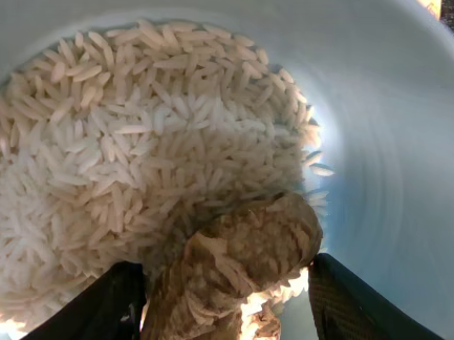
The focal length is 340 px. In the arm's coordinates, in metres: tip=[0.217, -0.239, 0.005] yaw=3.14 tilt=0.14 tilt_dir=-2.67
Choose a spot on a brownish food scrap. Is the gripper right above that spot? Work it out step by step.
Brownish food scrap: at (259, 241)
Spot straight below the gripper: (224, 272)
Gap right in the picture ≈ 0.008 m
Gap up in the picture ≈ 0.015 m
Picture right, in the arm's axes = (cos(yaw), sin(yaw)) = (cos(3.14), sin(3.14)) = (-1.000, 0.002)
Picture up, in the arm's axes = (-sin(yaw), cos(yaw)) = (-0.002, -1.000)
Move = gap right · picture right + gap up · picture up = 0.008 · (-1.000, 0.002) + 0.015 · (-0.002, -1.000) = (-0.008, -0.015) m
Target = tip + move = (0.217, -0.239) + (-0.008, -0.015) = (0.209, -0.254) m
Distance to move = √((-0.008)² + (-0.015)²) = 0.017 m
Lined up (within 0.02 m)? 0.017 < 0.02, so yes
